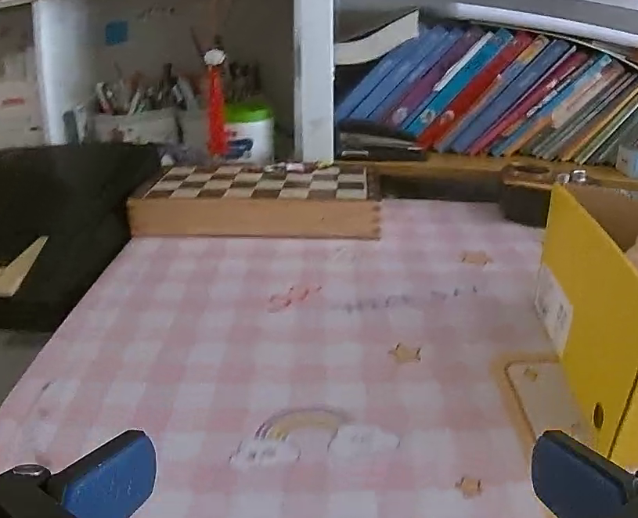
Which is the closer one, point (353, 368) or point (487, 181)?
point (353, 368)

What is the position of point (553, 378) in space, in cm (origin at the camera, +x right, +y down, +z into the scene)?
(17.0, 8.5, 39.5)

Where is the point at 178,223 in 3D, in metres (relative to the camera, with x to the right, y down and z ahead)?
(-0.154, -0.040, 0.627)

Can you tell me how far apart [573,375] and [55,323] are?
0.44 metres

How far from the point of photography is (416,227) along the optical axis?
662 millimetres

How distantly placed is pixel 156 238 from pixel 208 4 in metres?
0.51

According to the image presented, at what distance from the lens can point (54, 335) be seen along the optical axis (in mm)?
452

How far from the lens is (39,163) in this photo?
71.0cm

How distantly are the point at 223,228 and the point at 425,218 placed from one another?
0.24 m

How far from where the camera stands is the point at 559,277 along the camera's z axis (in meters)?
0.42

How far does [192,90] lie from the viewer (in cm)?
89.7

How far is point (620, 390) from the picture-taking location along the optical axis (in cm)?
29.8

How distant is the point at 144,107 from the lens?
33.85 inches

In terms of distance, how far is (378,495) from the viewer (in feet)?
0.98

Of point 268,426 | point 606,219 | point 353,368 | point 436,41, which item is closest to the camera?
point 268,426

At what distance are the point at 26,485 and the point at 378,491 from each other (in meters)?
0.25

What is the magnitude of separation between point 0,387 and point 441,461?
3.224ft

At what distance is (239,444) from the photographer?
1.112ft

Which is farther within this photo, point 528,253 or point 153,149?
point 153,149

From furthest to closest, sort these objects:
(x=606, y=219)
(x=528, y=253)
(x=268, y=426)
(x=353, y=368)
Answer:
(x=528, y=253) → (x=606, y=219) → (x=353, y=368) → (x=268, y=426)

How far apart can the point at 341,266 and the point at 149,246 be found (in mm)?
209

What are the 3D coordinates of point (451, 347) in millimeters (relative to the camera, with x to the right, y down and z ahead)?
(101, 67, 435)

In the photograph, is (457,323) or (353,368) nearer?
(353,368)
